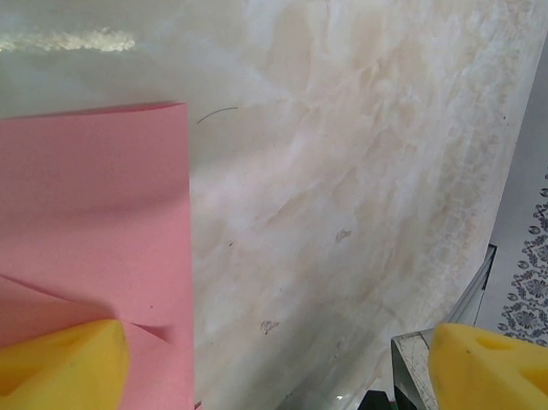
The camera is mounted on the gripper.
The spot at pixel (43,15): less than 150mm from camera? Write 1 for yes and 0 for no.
1
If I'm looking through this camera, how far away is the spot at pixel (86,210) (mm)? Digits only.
81
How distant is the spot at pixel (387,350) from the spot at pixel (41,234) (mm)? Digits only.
279
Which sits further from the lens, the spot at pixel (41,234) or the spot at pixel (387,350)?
spot at pixel (387,350)
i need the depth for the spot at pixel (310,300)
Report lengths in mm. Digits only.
177
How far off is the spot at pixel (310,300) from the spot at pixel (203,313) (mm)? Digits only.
66
